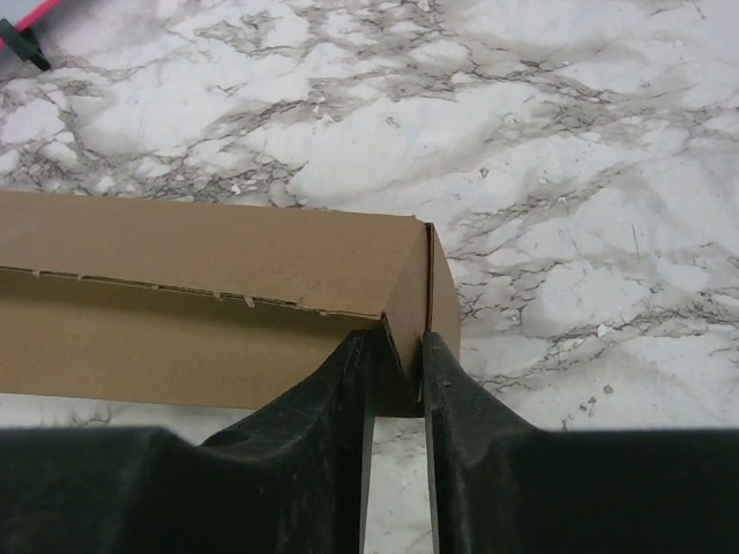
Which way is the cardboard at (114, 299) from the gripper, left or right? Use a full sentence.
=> In the photo, the cardboard at (114, 299) is found to the left of the gripper.
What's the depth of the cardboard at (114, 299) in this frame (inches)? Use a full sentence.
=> Looking through the camera, the cardboard at (114, 299) is about 6.7in away.
